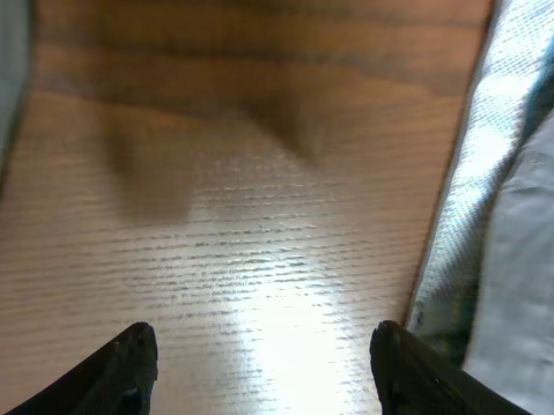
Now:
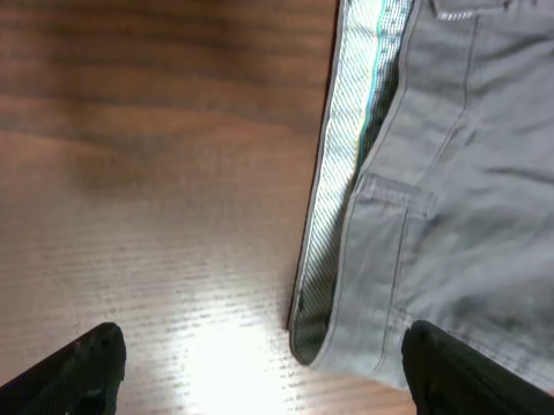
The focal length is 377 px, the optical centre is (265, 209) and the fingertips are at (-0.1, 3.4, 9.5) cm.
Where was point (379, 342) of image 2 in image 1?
[528, 380]
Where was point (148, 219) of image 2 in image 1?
[235, 208]
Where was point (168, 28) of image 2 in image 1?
out of view
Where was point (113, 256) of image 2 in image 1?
[192, 252]
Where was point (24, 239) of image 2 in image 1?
[89, 230]
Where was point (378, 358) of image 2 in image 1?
[525, 401]
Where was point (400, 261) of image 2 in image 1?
out of view
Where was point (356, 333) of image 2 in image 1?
[501, 368]
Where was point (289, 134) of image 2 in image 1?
[426, 97]
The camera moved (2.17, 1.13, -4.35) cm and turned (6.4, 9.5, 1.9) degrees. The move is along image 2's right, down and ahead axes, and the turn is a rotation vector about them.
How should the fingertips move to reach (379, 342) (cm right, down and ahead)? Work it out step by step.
Match in image 1: (528, 380)
Lens distortion: small
With the camera's turn undone = (528, 380) rotated by (-6.4, -9.5, -1.9) degrees = (461, 406)
Disparity in x = 461 − 379 = 82 px
Pixels from centre = 461 − 265 = 196 px
Depth = (focal length × move right − pixels from centre × move ahead) ÷ disparity = (377 × 2.17 − 196 × (-4.35)) ÷ 82 = (818.09 − (-852.6)) ÷ 82 = 1670.69 ÷ 82 = 20.4 cm
Right of the camera ≈ 6.3 cm
Down from the camera ≈ 7.3 cm
Offset = (right, down, depth) − fingertips = (6.3, 7.3, 20.4) − (-0.1, 3.4, 9.5) = (6.4, 3.9, 10.9) cm
Between the fingers? no
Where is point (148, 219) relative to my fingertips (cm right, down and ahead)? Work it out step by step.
Match in image 1: (235, 208)
Lens distortion: small
With the camera's turn undone = (235, 208) rotated by (-6.4, -9.5, -1.9) degrees = (171, 253)
Disparity in y = 253 − 219 = 34 px
Pixels from centre = 253 − 209 = 44 px
Depth = (focal length × move down − pixels from centre × move ahead) ÷ disparity = (377 × 1.13 − 44 × (-4.35)) ÷ 34 = (426.01 − (-191.4)) ÷ 34 = 617.41 ÷ 34 = 18.2 cm
Right of the camera = (x − centre x) × depth ÷ focal length = (148 − 265) × 18.2 ÷ 377 = -5.6 cm
Down from the camera = (y − centre y) × depth ÷ focal length = (219 − 209) × 18.2 ÷ 377 = 0.5 cm
Offset = (right, down, depth) − fingertips = (-5.6, 0.5, 18.2) − (-0.1, 3.4, 9.5) = (-5.5, -2.9, 8.7) cm
Between the fingers? no
